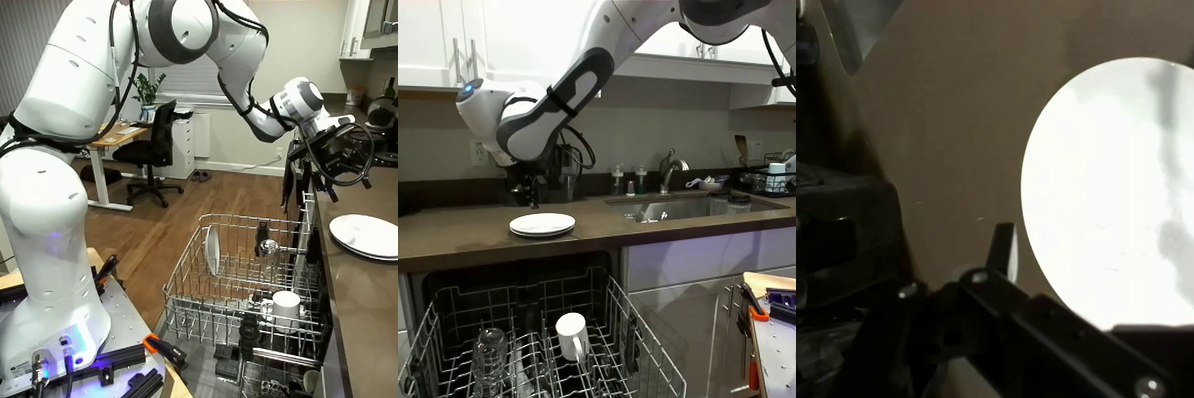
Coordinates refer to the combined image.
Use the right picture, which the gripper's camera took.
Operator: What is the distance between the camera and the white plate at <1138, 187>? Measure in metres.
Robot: Roughly 0.274 metres from the viewpoint.
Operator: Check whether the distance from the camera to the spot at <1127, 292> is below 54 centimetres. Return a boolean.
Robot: true
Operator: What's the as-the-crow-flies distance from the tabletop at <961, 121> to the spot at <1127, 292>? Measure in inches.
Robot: About 9.6 inches apart.
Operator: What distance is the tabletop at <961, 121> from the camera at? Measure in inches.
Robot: Roughly 16.9 inches from the viewpoint.
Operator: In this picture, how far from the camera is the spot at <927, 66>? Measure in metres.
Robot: 0.457 metres, roughly.
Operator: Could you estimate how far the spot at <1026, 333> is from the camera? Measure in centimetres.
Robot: About 8.7 centimetres from the camera.
